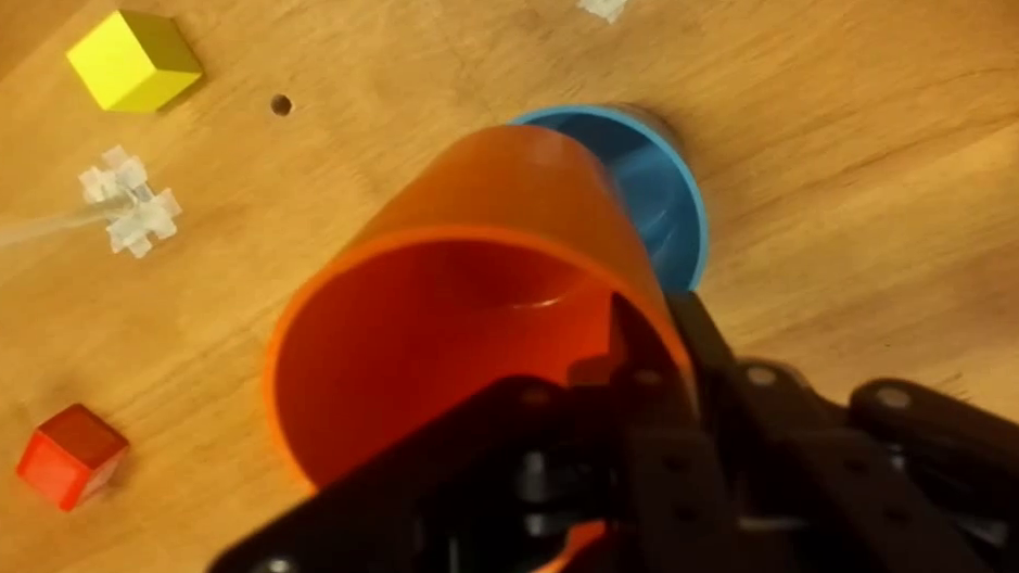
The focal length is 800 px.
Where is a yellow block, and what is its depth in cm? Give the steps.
Position in the image: (131, 59)
Opposite edges: (91, 93), (178, 31)
Span in pixels = √((178 − 91)² + (93 − 31)²) = 107 px
Real span ≈ 4.4 cm
Distance from the camera = focal length × real span / span in pixels = 800 × 4.4 / 107 = 32.9 cm
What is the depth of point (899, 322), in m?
0.30
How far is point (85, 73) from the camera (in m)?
0.33
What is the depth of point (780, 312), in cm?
31.2
